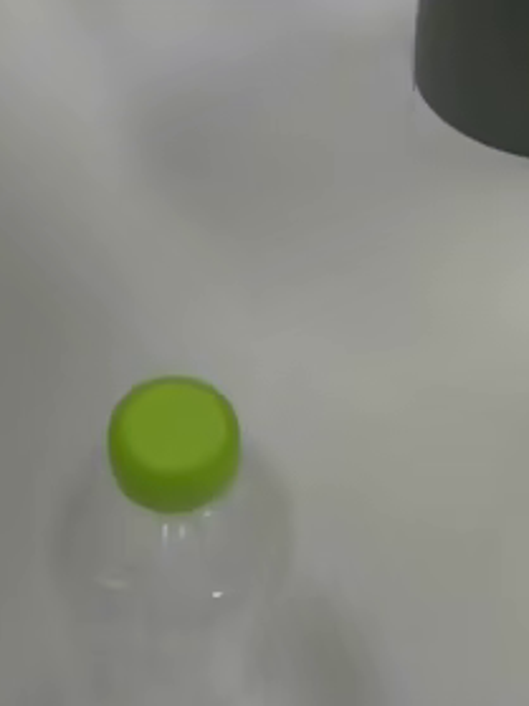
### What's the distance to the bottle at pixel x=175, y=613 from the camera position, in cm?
26.1

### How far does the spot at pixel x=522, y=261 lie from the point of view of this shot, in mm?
558

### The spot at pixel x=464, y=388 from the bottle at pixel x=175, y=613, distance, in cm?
27.6

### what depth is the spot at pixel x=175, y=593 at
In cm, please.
25.6

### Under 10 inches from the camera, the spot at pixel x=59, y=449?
no

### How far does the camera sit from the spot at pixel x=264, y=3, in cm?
69.6

